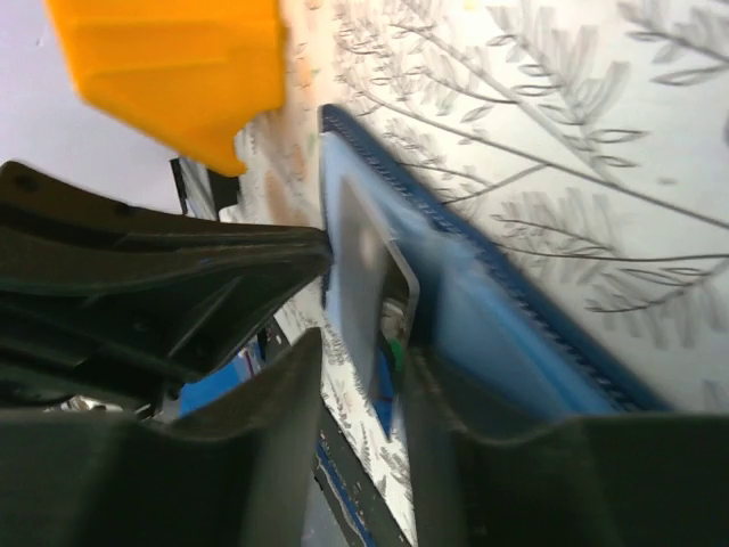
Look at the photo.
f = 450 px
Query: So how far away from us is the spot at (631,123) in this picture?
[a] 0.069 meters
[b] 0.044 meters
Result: [a] 0.069 meters
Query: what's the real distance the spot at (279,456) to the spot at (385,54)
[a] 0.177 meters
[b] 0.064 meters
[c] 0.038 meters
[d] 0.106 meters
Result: [d] 0.106 meters
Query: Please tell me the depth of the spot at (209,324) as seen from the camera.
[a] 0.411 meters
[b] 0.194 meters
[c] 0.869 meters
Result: [b] 0.194 meters
